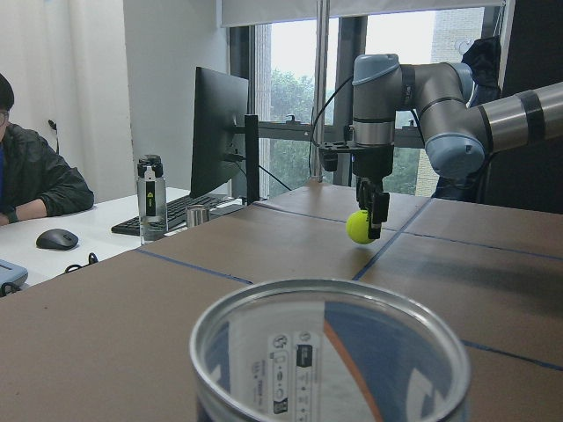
How far is the spot at pixel x=328, y=323 from where the picture was taken (cm)? Round it.
17cm

So how far away from us is the spot at pixel x=181, y=243 in this picture (cm)? Round it.
80cm

What depth does the camera see the spot at pixel x=439, y=389 at (cm)? Round it.
13cm

Say which is more distant from the camera: the spot at pixel x=118, y=80 or the spot at pixel x=192, y=267.
the spot at pixel x=118, y=80

Estimate the distance between the camera and the spot at pixel x=510, y=232. (in cm) Round it.
92cm

what is distance of the spot at pixel x=82, y=181 to the camera
(in cm) Round it.
143cm

